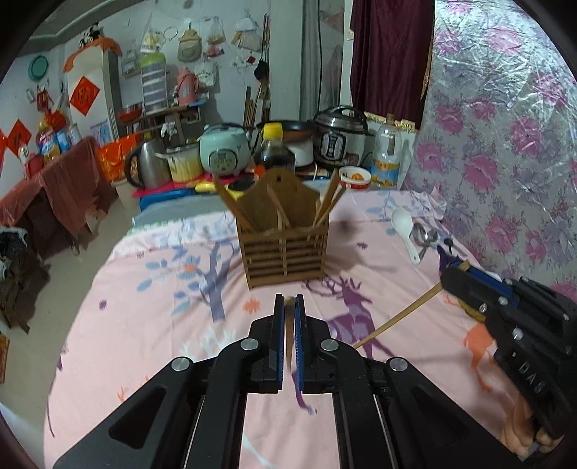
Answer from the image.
1. Depth estimate for the spot at pixel (428, 134), please. I need it in metres. No need to be exact.
0.56 meters.
2. How much farther into the scene does the spot at pixel (176, 144) lie than the spot at pixel (241, 292)? I need it in metres. No need to be exact.
1.24 meters.
3. The spot at pixel (285, 86) is it farther from camera than the spot at pixel (145, 329)? Write 1 for yes and 0 for no.
1
